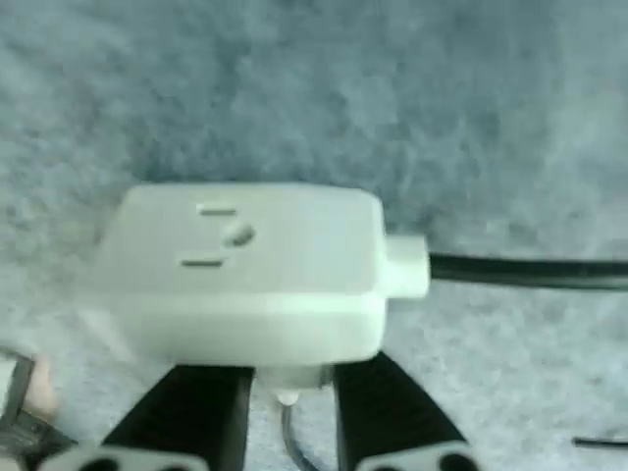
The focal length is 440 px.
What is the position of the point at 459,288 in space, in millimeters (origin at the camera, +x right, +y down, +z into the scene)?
(33, 13, 110)

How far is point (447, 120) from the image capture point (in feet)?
0.28

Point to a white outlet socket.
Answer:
[246, 270]

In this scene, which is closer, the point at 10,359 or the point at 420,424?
the point at 420,424

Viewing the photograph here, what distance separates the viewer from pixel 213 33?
7.9 cm

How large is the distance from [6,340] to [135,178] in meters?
0.10

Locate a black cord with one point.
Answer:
(530,272)

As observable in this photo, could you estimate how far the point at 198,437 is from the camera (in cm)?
8.0

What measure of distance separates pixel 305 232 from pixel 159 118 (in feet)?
0.13

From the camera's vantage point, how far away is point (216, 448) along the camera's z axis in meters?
0.08

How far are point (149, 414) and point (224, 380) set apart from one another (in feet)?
0.05

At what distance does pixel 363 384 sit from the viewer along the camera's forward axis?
0.312ft

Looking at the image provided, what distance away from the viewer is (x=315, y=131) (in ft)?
0.30

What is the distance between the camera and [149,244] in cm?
8.0

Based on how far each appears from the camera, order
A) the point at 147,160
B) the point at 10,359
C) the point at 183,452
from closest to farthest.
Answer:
the point at 183,452 → the point at 147,160 → the point at 10,359

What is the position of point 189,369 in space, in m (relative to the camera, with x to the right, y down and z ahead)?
(-0.030, 0.029, 0.098)

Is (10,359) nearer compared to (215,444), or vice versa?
(215,444)

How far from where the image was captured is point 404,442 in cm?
7.9

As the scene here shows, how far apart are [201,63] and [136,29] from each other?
1.2cm
